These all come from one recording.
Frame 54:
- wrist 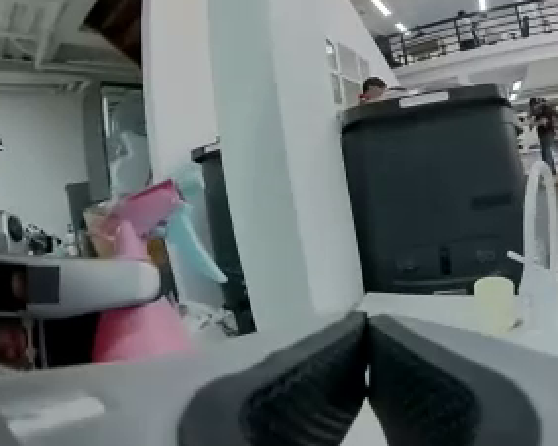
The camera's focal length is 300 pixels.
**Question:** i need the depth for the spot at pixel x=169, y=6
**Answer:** 1.33 meters

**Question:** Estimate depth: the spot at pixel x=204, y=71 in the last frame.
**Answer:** 1.50 meters

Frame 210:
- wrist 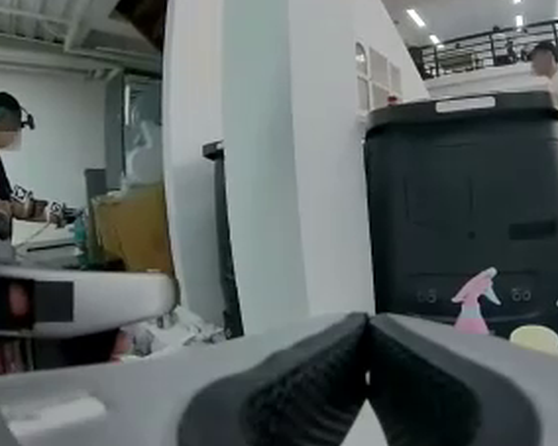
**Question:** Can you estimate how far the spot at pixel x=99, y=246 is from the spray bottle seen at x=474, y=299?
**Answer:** 1.80 meters

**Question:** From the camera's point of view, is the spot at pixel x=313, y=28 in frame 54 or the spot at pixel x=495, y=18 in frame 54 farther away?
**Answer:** the spot at pixel x=495, y=18 in frame 54

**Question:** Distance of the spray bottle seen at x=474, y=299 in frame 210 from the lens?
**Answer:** 0.43 meters

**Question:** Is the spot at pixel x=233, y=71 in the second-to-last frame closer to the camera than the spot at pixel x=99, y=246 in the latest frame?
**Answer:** yes

